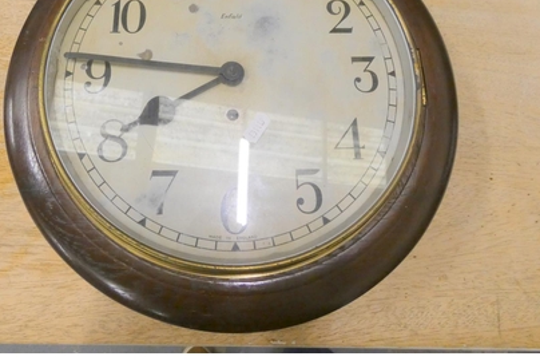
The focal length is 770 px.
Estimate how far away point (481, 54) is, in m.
0.724
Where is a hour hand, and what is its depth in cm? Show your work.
Pixel: (169, 106)
Edges: (122, 130), (243, 68)
Span in pixels = √((243 - 122)² + (130 - 68)²) = 136 px
Real span ≈ 11.3 cm
Depth = focal length · real span / span in pixels = 770 · 11.3 / 136 = 64.0 cm
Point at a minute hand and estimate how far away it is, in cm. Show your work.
Pixel: (149, 63)
Edges: (64, 54), (221, 71)
Span in pixels = √((221 - 64)² + (71 - 54)²) = 158 px
Real span ≈ 13.3 cm
Depth = focal length · real span / span in pixels = 770 · 13.3 / 158 = 64.8 cm
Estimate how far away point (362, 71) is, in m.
0.648
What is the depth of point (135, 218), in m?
0.607
